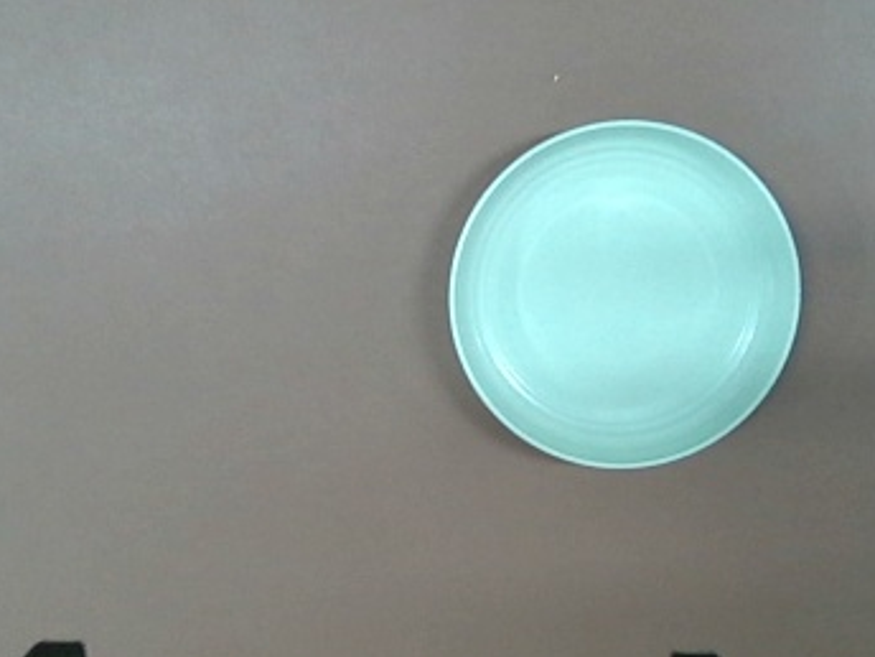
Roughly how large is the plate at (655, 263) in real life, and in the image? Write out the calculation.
Physical span ≈ 18.5 cm
Edges: (500, 419), (748, 171)
Apparent span = √((748 - 500)² + (419 - 171)²) = 351 px
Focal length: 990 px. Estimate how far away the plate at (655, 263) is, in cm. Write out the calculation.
Depth = focal length · physical span / apparent span = 990 · 18.5 / 351 = 52.2 cm
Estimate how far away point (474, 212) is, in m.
0.53
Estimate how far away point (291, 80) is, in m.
0.53
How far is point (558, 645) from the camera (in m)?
0.57
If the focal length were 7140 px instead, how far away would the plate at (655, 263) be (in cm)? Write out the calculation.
Depth = focal length · physical span / apparent span = 7140 · 18.5 / 351 = 376.3 cm
